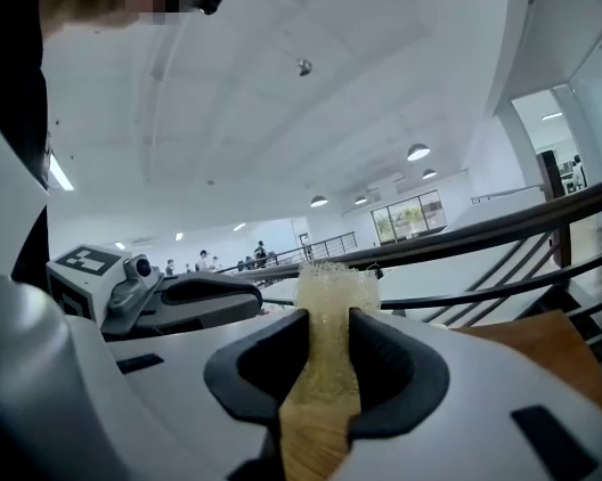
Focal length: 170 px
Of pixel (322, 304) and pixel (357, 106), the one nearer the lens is pixel (322, 304).
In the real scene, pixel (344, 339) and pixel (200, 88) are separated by 3.43 m, point to point.
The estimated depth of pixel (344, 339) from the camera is 0.11 m.
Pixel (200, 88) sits 1.95 m from the camera.
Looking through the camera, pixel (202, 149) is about 3.20 m away.
